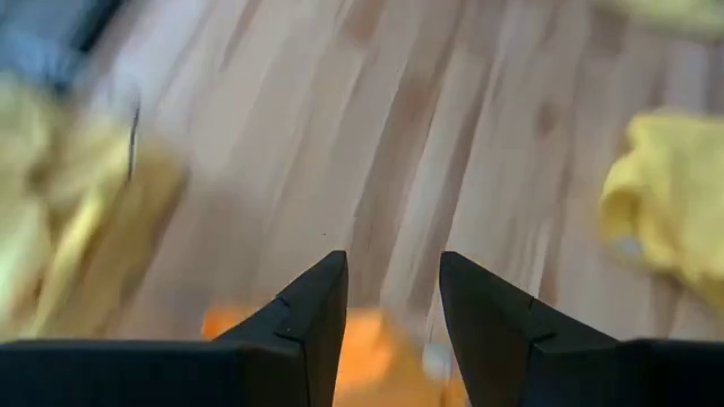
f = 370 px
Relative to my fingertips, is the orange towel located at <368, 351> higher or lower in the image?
Lower.
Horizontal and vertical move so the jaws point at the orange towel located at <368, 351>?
0.8cm left, 14.4cm down.
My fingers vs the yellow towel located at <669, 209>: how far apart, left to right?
25.5cm right.
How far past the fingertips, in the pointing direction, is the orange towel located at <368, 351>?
13.0cm.
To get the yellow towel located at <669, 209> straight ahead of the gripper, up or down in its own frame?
Down.
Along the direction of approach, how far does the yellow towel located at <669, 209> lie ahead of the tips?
20.2cm.
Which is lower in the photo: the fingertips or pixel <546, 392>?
Pixel <546, 392>.
